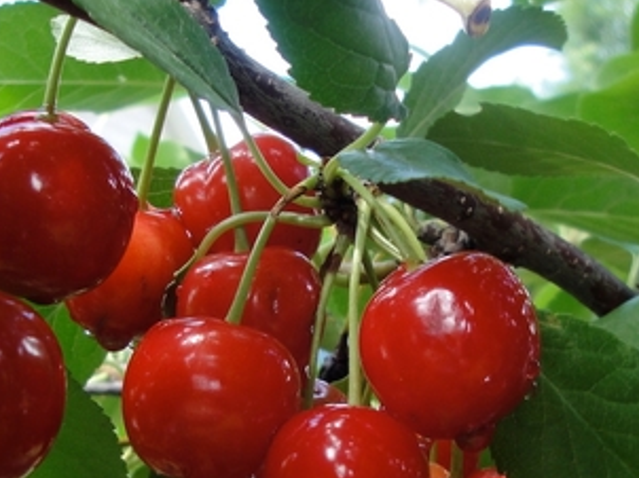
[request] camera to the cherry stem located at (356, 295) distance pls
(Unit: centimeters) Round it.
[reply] 20 centimeters
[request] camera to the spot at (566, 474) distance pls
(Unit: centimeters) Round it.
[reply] 20 centimeters
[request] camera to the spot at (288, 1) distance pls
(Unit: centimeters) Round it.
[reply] 19 centimeters
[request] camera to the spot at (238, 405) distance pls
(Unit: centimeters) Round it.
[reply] 18 centimeters
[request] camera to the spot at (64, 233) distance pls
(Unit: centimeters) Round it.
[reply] 17 centimeters
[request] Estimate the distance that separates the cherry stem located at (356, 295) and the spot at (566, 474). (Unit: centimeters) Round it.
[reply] 3 centimeters
